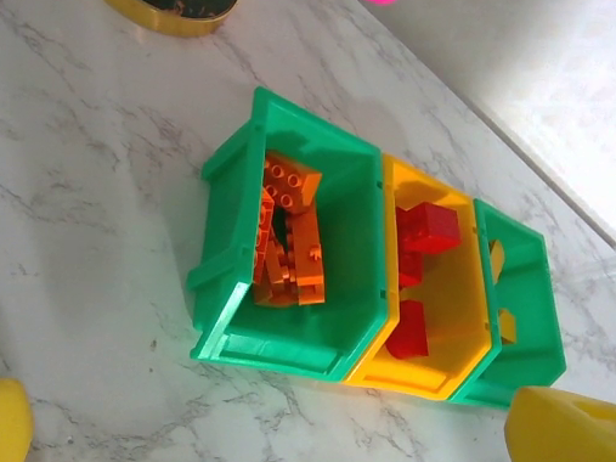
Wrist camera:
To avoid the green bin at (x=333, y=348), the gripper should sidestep left.
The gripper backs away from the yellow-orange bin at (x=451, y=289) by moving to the left.
